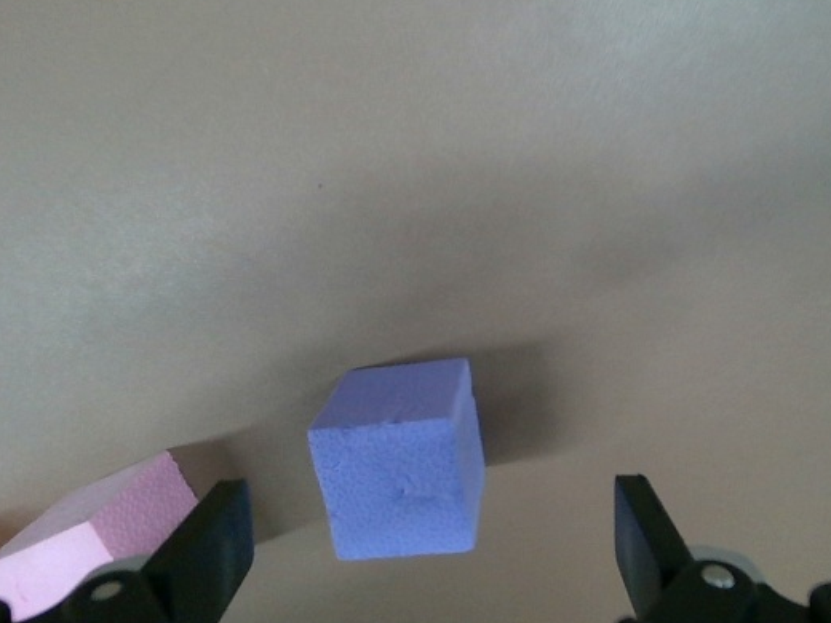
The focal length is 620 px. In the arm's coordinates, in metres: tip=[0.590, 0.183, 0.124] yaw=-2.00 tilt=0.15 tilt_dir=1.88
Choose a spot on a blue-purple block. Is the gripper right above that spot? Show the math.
Blue-purple block: at (395, 441)
Going straight down, the gripper lands at: (478, 330)
Gap right in the image ≈ -0.025 m
Gap up in the image ≈ -0.022 m
Image right, in the arm's axes = (cos(yaw), sin(yaw)) = (cos(-2.00), sin(-2.00)) = (-0.416, -0.909)
Image up, in the arm's axes = (-sin(yaw), cos(yaw)) = (0.909, -0.416)
Move = gap right * image right + gap up * image up = -0.025 * (-0.416, -0.909) + (-0.022) * (0.909, -0.416) = (-0.010, 0.032) m
Goal = tip + move = (0.590, 0.183) + (-0.010, 0.032) = (0.580, 0.215) m
Distance to move = sqrt((-0.010)^2 + 0.032^2) = 0.034 m
Lined up (within 0.02 m)? 0.034 >= 0.02, so no
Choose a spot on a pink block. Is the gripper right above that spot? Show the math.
Pink block: at (125, 513)
Going straight down, the gripper lands at: (478, 330)
Gap right in the image ≈ -0.158 m
Gap up in the image ≈ -0.078 m
Image right, in the arm's axes = (cos(yaw), sin(yaw)) = (cos(-2.00), sin(-2.00)) = (-0.416, -0.909)
Image up, in the arm's axes = (-sin(yaw), cos(yaw)) = (0.909, -0.416)
Move = gap right * image right + gap up * image up = -0.158 * (-0.416, -0.909) + (-0.078) * (0.909, -0.416) = (-0.005, 0.176) m
Goal = tip + move = (0.590, 0.183) + (-0.005, 0.176) = (0.585, 0.359) m
Distance to move = sqrt((-0.005)^2 + 0.176^2) = 0.176 m
Lined up (within 0.02 m)? 0.176 >= 0.02, so no
